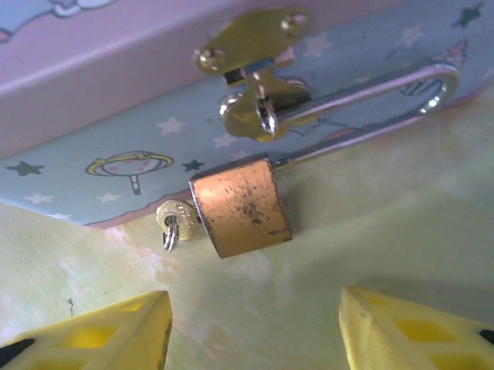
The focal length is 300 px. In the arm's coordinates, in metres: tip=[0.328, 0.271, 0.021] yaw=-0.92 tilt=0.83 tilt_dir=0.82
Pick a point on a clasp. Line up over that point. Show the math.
Clasp: at (258, 112)
Spot straight below the gripper: (259, 303)
Gap right in the picture ~ 0.009 m
Gap up in the picture ~ 0.042 m
Picture right, in the arm's axes = (cos(yaw), sin(yaw)) = (cos(-0.92), sin(-0.92)) = (0.606, -0.796)
Picture up, in the arm's axes = (-sin(yaw), cos(yaw)) = (0.796, 0.606)
Move = gap right * picture right + gap up * picture up = 0.009 * (0.606, -0.796) + 0.042 * (0.796, 0.606) = (0.039, 0.018) m
New position = tip + move = (0.328, 0.271) + (0.039, 0.018) = (0.367, 0.289) m
Distance to move = sqrt(0.039**2 + 0.018**2) = 0.043 m
Lined up before the move (within 0.02 m)? 0.043 >= 0.02, so no
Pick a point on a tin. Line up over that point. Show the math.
Tin: at (116, 146)
Spot straight below the gripper: (259, 303)
Gap right in the picture ~ -0.025 m
Gap up in the picture ~ 0.034 m
Picture right, in the arm's axes = (cos(yaw), sin(yaw)) = (cos(-0.92), sin(-0.92)) = (0.606, -0.796)
Picture up, in the arm's axes = (-sin(yaw), cos(yaw)) = (0.796, 0.606)
Move = gap right * picture right + gap up * picture up = -0.025 * (0.606, -0.796) + 0.034 * (0.796, 0.606) = (0.012, 0.041) m
New position = tip + move = (0.328, 0.271) + (0.012, 0.041) = (0.340, 0.312) m
Distance to move = sqrt(0.012**2 + 0.041**2) = 0.043 m
Lined up before the move (within 0.02 m)? 0.043 >= 0.02, so no
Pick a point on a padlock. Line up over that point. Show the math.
Padlock: at (241, 206)
Spot straight below the gripper: (259, 303)
Gap right in the picture ~ -0.002 m
Gap up in the picture ~ 0.028 m
Picture right, in the arm's axes = (cos(yaw), sin(yaw)) = (cos(-0.92), sin(-0.92)) = (0.606, -0.796)
Picture up, in the arm's axes = (-sin(yaw), cos(yaw)) = (0.796, 0.606)
Move = gap right * picture right + gap up * picture up = -0.002 * (0.606, -0.796) + 0.028 * (0.796, 0.606) = (0.021, 0.019) m
New position = tip + move = (0.328, 0.271) + (0.021, 0.019) = (0.349, 0.290) m
Distance to move = sqrt(0.021**2 + 0.019**2) = 0.028 m
Lined up before the move (within 0.02 m)? 0.028 >= 0.02, so no
